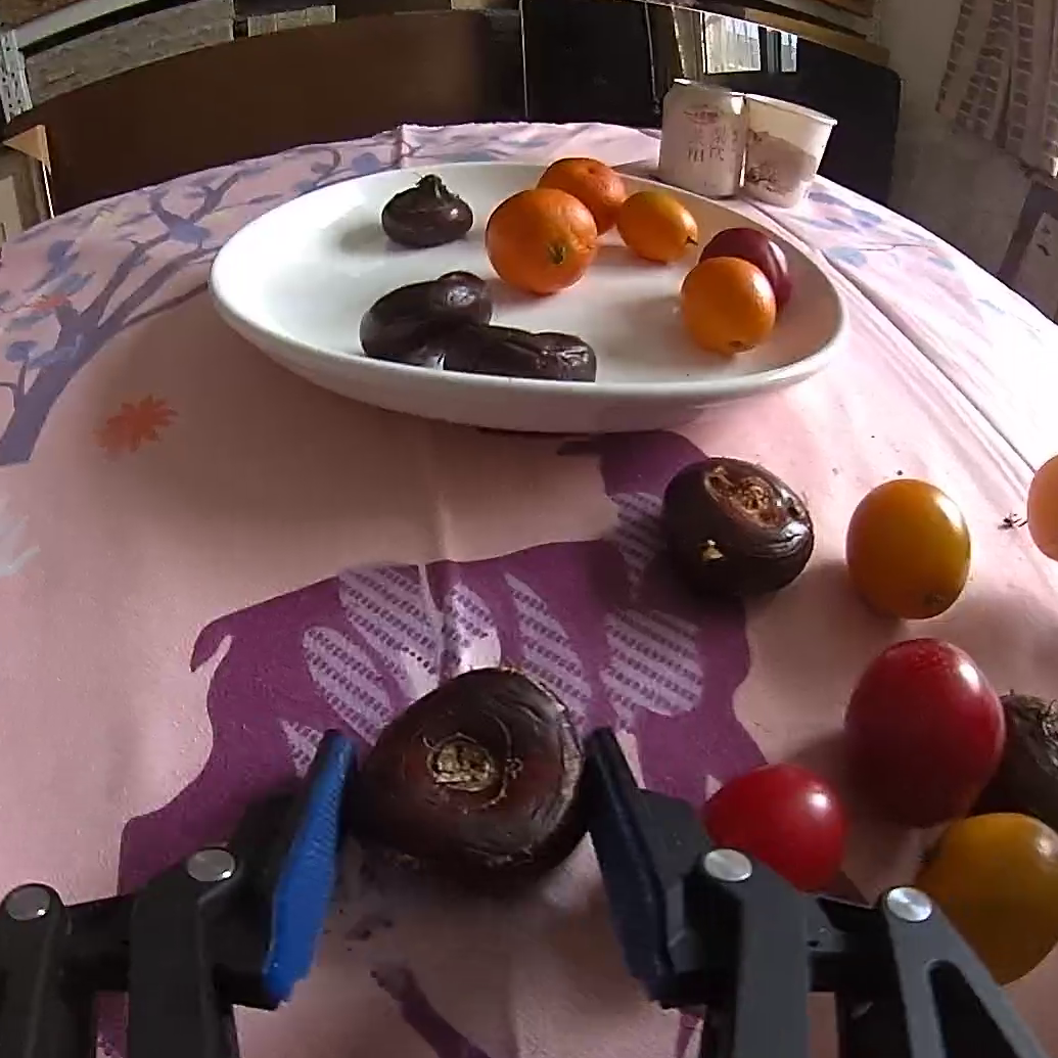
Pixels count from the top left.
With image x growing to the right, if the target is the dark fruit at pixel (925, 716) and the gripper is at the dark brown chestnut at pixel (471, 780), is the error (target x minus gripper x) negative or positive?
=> Positive
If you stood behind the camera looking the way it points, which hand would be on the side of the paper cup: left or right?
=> Right
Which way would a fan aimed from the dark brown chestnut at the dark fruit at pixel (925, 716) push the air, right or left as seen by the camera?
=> Right
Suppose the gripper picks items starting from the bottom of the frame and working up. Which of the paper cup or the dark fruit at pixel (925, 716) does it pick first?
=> The dark fruit
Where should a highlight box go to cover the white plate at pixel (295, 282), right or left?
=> Left
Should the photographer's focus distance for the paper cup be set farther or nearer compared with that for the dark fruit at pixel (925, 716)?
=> Farther
